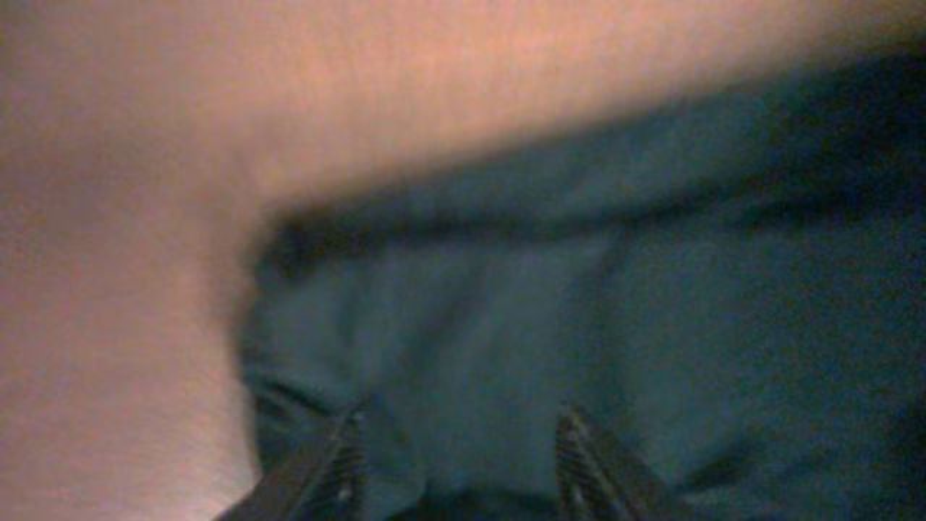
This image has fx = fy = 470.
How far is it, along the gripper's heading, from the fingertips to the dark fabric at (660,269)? About 11.8 centimeters, forward only.
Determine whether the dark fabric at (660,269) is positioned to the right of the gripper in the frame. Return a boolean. true
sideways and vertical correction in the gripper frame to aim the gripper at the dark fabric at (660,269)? Move 8.9 centimeters to the right and 2.4 centimeters down.
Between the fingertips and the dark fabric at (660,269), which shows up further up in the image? In the image, the dark fabric at (660,269) appears further up.
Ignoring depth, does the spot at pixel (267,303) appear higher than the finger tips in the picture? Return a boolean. True.
